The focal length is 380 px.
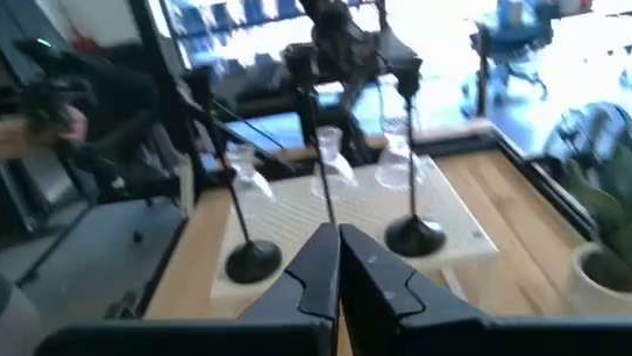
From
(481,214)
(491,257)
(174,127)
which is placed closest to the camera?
(491,257)

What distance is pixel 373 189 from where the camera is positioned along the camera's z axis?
1.814ft

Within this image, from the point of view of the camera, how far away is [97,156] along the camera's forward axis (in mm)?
935

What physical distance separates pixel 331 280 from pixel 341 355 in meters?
0.484

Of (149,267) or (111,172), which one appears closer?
(111,172)

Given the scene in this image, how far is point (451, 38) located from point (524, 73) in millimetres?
860

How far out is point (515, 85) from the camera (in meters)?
3.617

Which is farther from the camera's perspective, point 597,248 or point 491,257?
point 597,248

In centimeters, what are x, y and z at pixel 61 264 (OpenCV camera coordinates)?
(-152.7, 51.9, 220.8)

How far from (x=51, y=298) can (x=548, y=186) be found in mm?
2318

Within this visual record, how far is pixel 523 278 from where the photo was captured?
22.32 inches

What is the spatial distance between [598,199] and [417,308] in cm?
44.0

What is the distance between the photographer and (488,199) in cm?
74.1

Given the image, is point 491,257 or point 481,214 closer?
point 491,257

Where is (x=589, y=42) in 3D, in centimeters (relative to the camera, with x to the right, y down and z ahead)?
(237.9, -118.2, 329.2)

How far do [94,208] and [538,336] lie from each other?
10.414ft

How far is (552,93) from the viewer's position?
3.379 meters

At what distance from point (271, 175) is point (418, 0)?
2661mm

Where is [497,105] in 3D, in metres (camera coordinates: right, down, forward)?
(1.603, -0.644, 3.352)

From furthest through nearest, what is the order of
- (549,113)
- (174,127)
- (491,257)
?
(549,113), (174,127), (491,257)

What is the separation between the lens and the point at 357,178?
58.5cm

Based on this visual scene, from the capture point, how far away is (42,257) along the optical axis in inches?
90.42

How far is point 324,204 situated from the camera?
1.772ft
